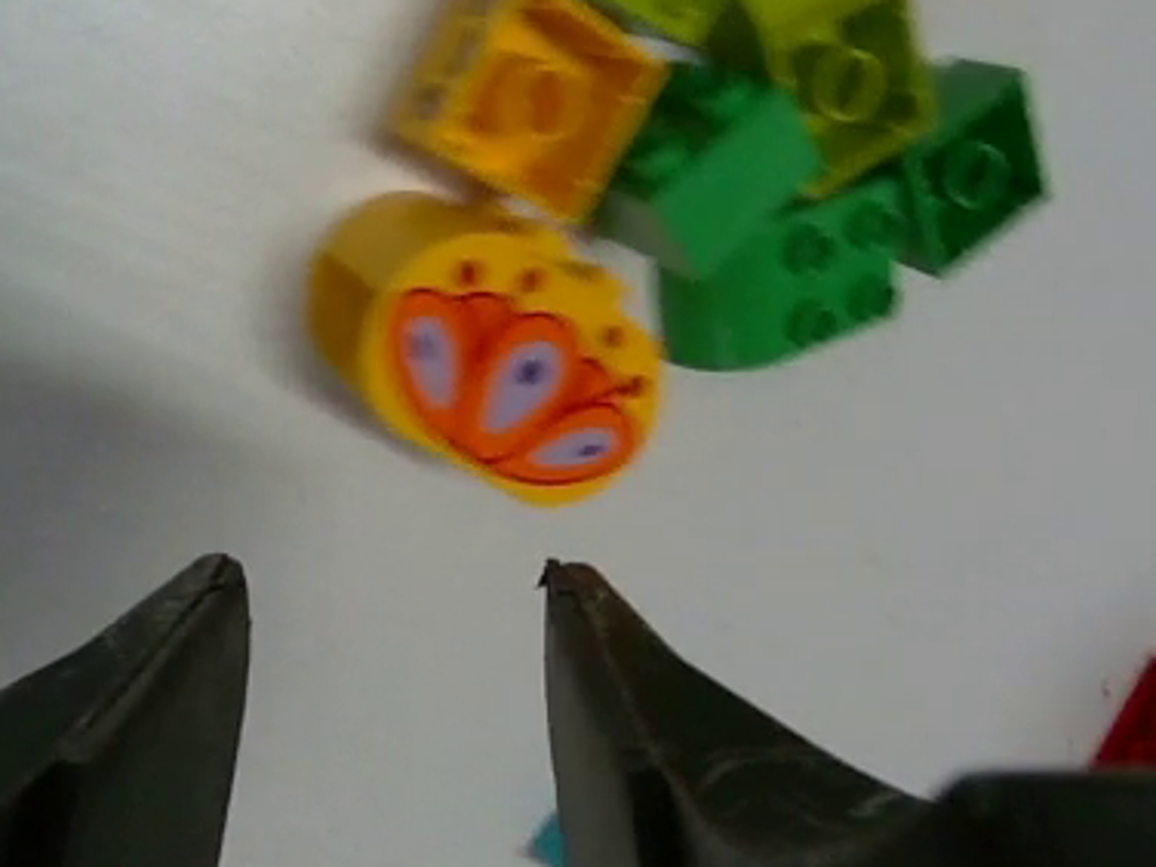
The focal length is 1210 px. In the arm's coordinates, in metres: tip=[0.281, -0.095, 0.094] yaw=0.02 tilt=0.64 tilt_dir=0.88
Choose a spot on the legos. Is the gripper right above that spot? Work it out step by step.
Legos: at (708, 164)
Going straight down, the gripper lands at: (209, 375)
Gap right in the image ≈ 0.082 m
Gap up in the image ≈ 0.036 m
Image right, in the arm's axes = (cos(yaw), sin(yaw)) = (cos(0.02), sin(0.02)) = (1.000, 0.020)
Image up, in the arm's axes = (-sin(yaw), cos(yaw)) = (-0.020, 1.000)
Move = gap right × image right + gap up × image up = 0.082 × (1.000, 0.020) + 0.036 × (-0.020, 1.000) = (0.081, 0.038) m
New position = tip + move = (0.281, -0.095) + (0.081, 0.038) = (0.362, -0.057) m
Length of the move = √(0.081² + 0.038²) = 0.089 m
Lined up (within 0.02 m)? 0.089 ≥ 0.02, so no
